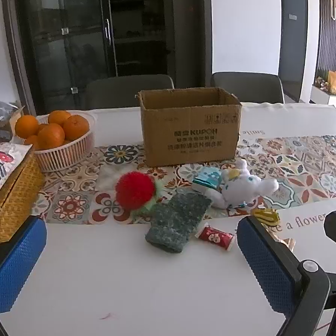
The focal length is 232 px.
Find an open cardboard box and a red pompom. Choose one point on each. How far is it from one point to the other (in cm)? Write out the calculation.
Open cardboard box: at (189, 126), depth ≈ 51.7 cm
Red pompom: at (135, 191), depth ≈ 43.0 cm
Gap across the image ≈ 17.9 cm
Depth gap = 51.7 - 43.0 = 8.7 cm
Total distance = √(gap across the image² + depth gap²) = √(17.9² + 8.7²) = 19.9 cm
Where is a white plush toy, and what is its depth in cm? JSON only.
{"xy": [243, 188], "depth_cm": 41.2}
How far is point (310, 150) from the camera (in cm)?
58.6
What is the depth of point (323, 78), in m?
2.243
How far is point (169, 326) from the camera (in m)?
0.259
